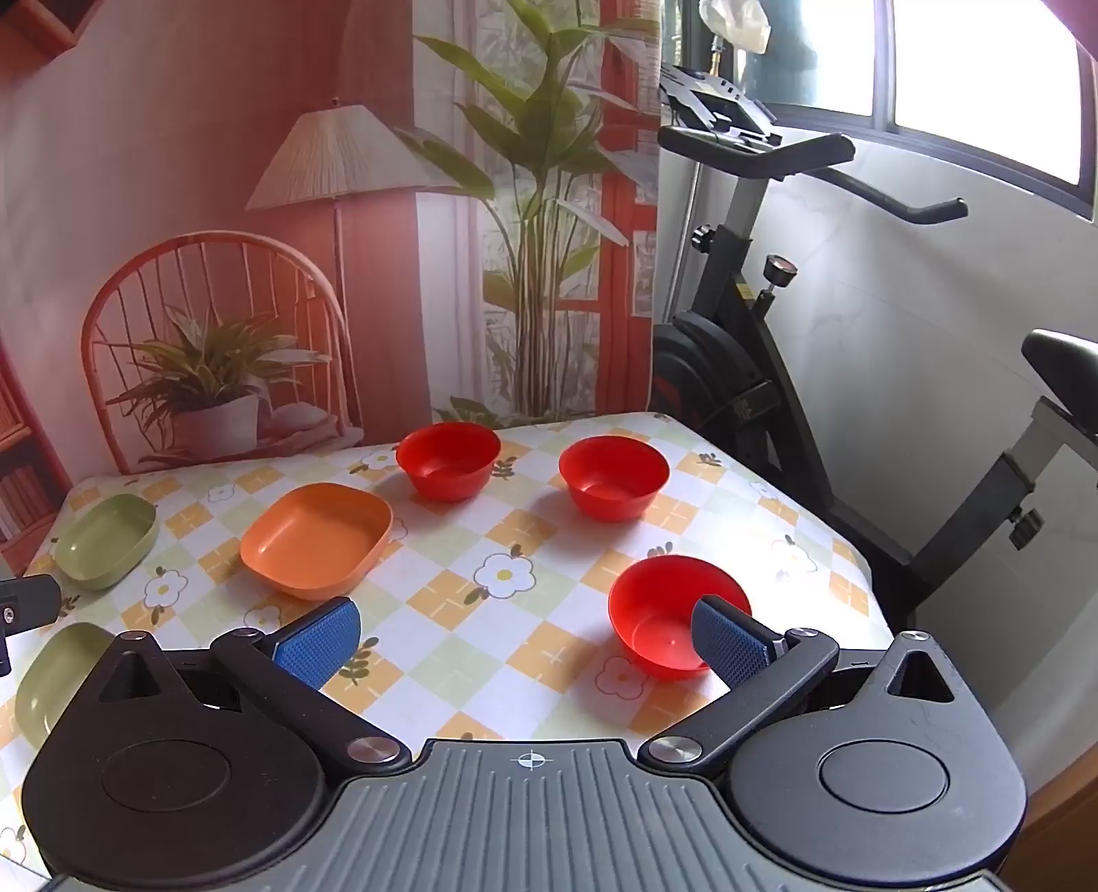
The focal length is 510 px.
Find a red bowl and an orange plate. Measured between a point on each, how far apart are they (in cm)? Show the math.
Red bowl: at (447, 460), depth ≈ 63.2 cm
Orange plate: at (318, 540), depth ≈ 52.1 cm
Difference in the image plane ≈ 15.6 cm
Depth difference = 63.2 - 52.1 = 11.1 cm
Total distance = √(difference in the image plane² + depth difference²) = √(15.6² + 11.1²) = 19.1 cm
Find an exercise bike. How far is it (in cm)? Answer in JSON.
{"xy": [722, 379], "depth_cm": 87.4}
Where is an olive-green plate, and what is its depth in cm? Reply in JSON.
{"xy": [112, 537], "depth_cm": 50.3}
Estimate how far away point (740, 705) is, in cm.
6.7
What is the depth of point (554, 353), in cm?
84.3
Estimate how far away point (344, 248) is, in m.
0.62
